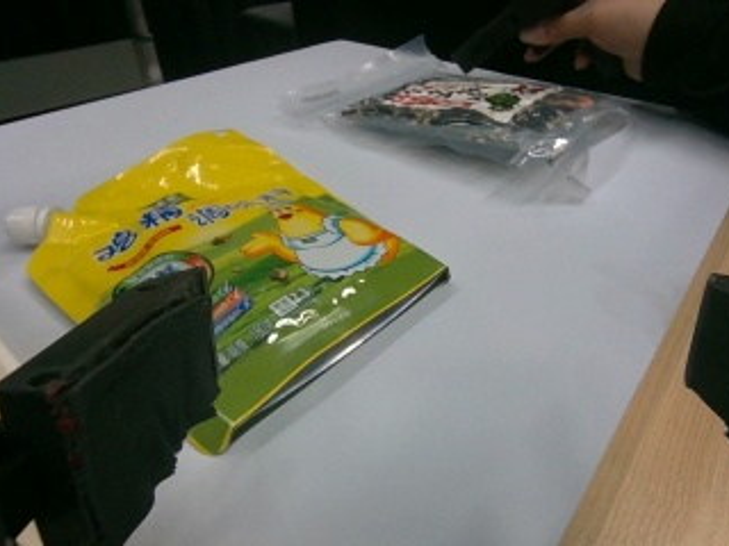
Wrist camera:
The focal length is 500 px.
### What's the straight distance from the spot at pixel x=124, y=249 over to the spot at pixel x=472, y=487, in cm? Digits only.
19.5

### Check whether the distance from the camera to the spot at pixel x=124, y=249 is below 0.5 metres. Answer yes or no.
yes

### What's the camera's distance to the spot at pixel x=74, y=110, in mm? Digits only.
458

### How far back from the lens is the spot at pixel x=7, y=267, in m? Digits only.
0.269

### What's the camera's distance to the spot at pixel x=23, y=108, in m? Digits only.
1.572

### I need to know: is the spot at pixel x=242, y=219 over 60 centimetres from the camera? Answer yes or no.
no

